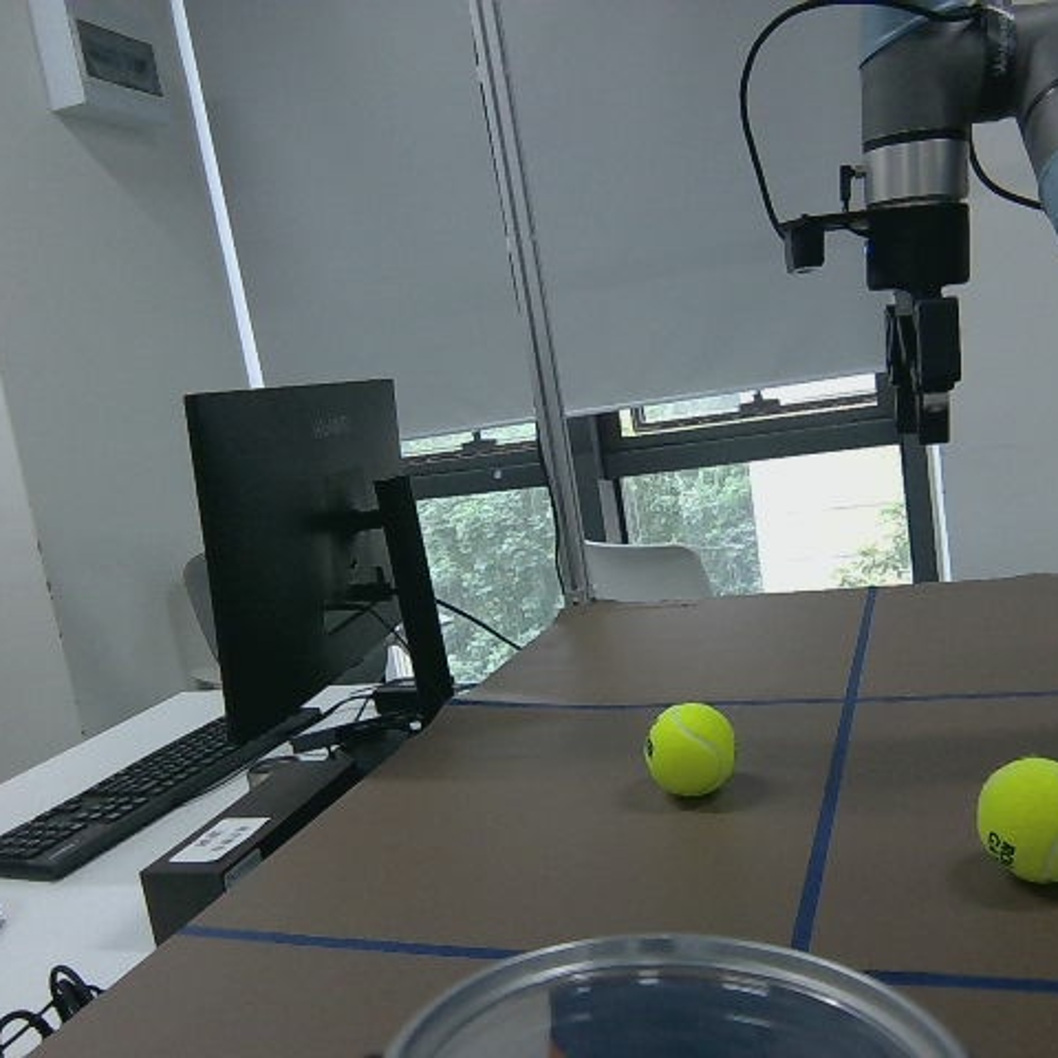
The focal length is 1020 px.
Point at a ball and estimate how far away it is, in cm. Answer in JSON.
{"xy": [1041, 816], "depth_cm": 55.8}
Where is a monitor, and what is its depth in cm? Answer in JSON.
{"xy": [311, 534], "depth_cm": 106.8}
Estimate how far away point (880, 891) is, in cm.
59.4
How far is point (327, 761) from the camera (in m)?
1.04
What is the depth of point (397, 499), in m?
1.12
